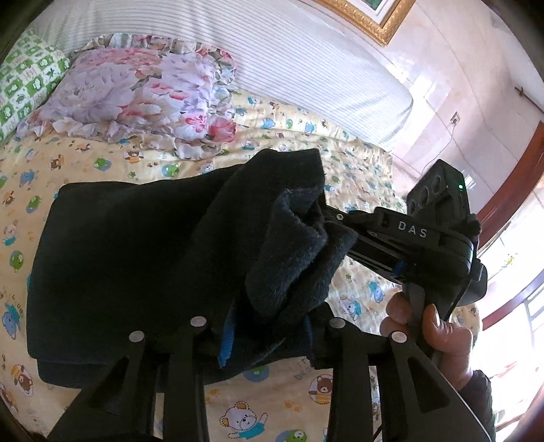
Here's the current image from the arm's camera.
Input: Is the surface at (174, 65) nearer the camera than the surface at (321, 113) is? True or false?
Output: true
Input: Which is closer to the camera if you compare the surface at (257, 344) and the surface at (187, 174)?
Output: Of the two, the surface at (257, 344) and the surface at (187, 174), the one nearest the camera is the surface at (257, 344).
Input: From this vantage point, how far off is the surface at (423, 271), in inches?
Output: The camera sees the surface at (423, 271) at a depth of 4.6 inches.
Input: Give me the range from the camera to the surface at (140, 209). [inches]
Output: From the lens, the surface at (140, 209) is about 5.5 inches away.
